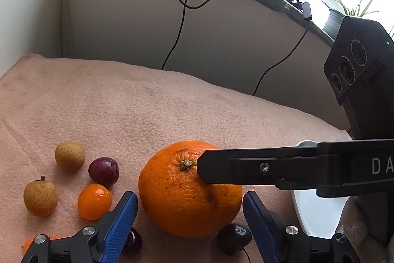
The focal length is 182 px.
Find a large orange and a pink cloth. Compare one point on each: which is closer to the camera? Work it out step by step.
Large orange: pixel (191, 191), depth: about 9.9 cm
Pink cloth: pixel (135, 109), depth: about 18.9 cm
Comparison: 9.9 < 18.9
Closer to the camera: large orange
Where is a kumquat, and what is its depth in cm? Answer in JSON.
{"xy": [94, 201], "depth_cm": 10.9}
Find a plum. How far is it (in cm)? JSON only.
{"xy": [104, 168], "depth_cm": 12.6}
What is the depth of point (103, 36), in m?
0.304
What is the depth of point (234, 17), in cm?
29.3
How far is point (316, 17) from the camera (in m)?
0.451
